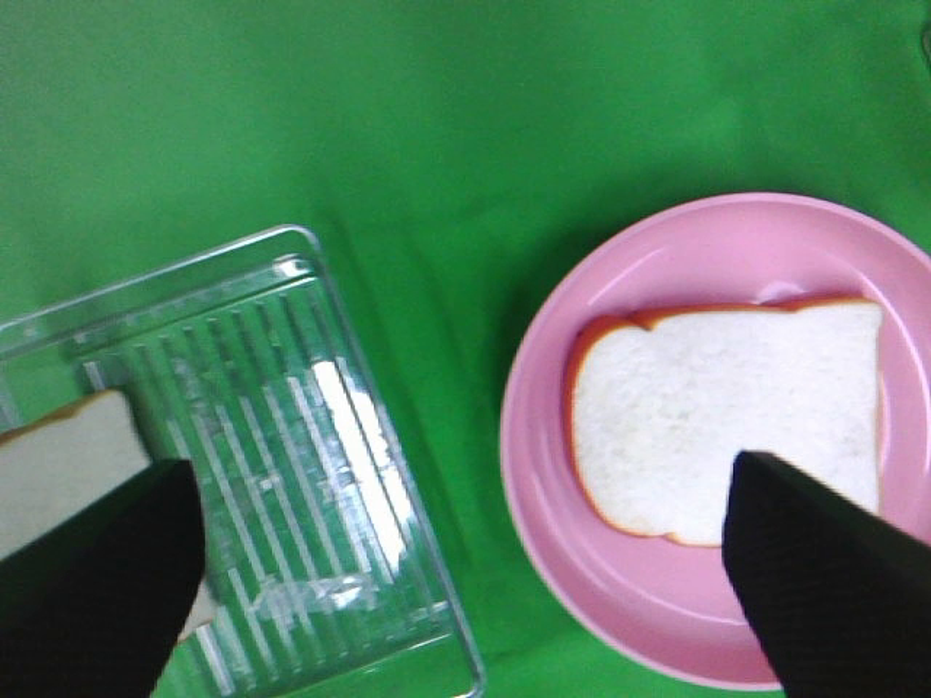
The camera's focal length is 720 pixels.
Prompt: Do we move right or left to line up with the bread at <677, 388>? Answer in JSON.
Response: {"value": "right"}

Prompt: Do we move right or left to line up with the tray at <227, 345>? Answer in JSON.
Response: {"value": "left"}

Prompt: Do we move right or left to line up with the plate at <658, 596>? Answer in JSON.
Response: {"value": "right"}

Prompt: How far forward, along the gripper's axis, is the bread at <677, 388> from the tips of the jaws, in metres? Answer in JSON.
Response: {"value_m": 0.171}

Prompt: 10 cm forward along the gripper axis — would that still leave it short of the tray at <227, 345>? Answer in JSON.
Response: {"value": true}

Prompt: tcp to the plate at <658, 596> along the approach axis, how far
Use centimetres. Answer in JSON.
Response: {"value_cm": 15.3}

